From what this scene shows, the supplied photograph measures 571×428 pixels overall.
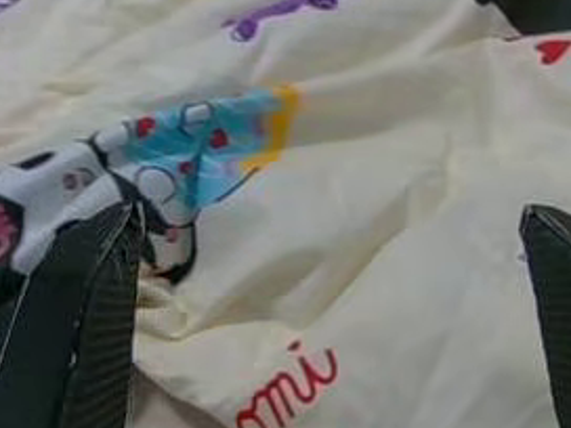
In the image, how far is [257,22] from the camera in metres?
0.582

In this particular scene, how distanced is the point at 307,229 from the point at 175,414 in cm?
12.8

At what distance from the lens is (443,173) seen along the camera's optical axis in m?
0.513

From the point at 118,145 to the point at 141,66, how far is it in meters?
0.141

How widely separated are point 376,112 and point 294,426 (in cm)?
21.1

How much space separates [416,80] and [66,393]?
0.509m

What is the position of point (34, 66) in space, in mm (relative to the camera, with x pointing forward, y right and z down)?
(650, -191, -113)

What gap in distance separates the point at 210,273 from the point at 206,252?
15 mm

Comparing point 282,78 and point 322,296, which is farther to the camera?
point 282,78

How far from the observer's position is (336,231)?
49.2cm

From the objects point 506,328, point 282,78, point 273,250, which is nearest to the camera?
point 506,328

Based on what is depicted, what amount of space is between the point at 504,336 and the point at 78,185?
0.789 ft

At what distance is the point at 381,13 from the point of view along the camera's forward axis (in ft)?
1.930

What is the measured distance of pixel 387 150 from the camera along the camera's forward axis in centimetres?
53.2

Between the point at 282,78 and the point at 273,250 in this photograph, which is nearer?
the point at 273,250

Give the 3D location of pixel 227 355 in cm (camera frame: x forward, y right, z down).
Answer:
(46.6, -3.0, 7.3)

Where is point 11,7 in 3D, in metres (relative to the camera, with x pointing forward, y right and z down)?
(0.694, -0.225, -0.169)

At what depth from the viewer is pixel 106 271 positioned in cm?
9.5

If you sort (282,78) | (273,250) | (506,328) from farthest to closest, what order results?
1. (282,78)
2. (273,250)
3. (506,328)

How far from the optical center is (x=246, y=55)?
56.5 centimetres

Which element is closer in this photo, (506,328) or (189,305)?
(506,328)

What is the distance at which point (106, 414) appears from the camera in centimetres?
9.1

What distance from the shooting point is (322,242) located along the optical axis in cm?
48.8
